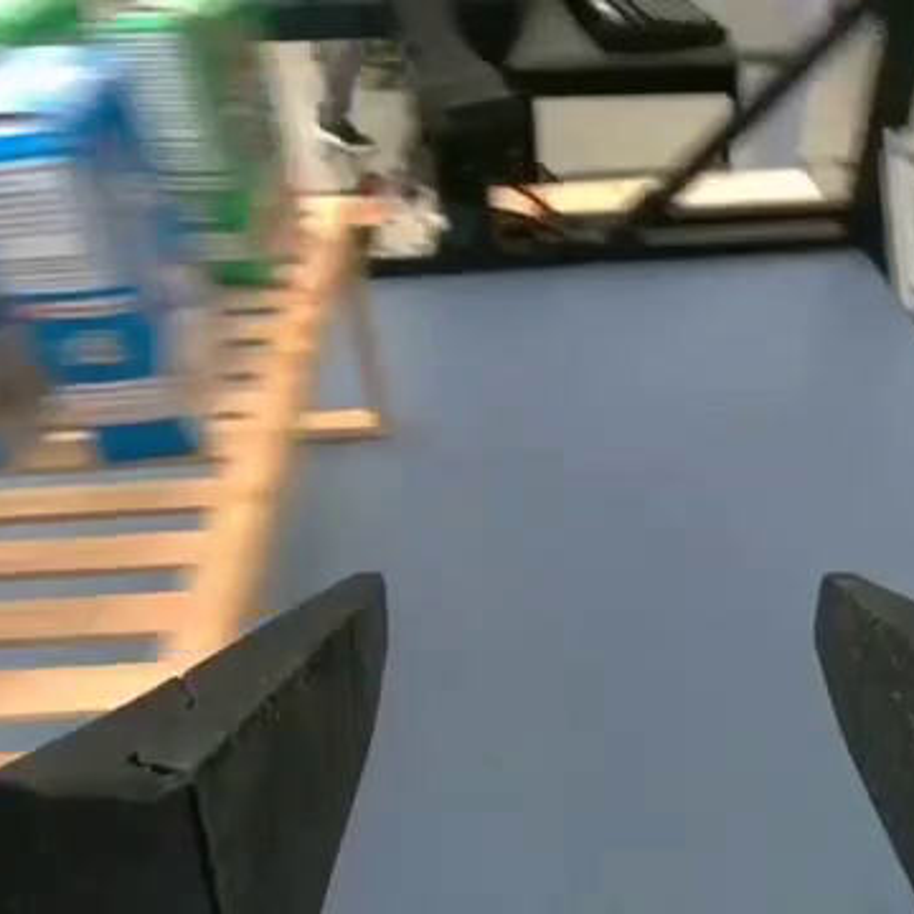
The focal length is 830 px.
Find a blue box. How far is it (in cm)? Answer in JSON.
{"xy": [62, 214], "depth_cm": 23.6}
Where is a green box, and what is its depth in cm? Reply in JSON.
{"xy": [186, 49], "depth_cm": 32.6}
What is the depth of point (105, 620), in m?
0.247
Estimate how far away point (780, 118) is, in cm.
65.5
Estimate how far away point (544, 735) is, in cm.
39.7
